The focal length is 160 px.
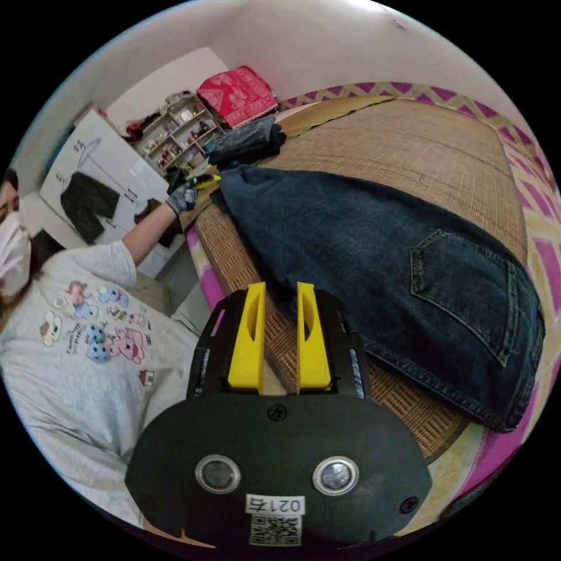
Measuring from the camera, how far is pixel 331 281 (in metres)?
0.259

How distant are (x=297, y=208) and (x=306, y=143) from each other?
493mm

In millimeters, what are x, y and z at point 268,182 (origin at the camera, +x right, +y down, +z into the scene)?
(-49, -362, 513)

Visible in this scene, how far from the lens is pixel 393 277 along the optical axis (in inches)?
8.25

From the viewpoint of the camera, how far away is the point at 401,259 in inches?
8.54

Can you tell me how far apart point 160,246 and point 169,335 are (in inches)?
106.18

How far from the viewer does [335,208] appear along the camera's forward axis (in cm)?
32.7

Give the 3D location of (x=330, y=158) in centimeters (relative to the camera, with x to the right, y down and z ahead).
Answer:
(16.0, -42.0, 44.0)

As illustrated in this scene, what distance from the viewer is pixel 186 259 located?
2.429m

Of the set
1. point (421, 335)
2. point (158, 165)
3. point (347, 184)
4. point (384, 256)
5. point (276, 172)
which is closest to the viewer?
point (421, 335)

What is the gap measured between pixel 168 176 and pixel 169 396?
9.271 feet

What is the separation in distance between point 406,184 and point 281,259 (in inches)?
13.66

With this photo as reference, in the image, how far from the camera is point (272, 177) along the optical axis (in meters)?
0.519

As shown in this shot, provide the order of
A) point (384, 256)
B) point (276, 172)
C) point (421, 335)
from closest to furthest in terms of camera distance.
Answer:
point (421, 335) < point (384, 256) < point (276, 172)

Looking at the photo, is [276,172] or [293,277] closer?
[293,277]

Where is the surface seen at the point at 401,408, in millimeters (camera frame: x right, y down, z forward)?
(156, 160, 144)

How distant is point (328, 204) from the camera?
342mm

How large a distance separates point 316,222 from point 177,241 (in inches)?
113.95

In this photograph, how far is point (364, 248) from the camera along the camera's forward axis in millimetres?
257

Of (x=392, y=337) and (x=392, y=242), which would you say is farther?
(x=392, y=242)

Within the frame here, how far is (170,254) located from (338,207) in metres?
3.046

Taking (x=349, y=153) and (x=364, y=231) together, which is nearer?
(x=364, y=231)

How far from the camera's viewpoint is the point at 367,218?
11.05 inches
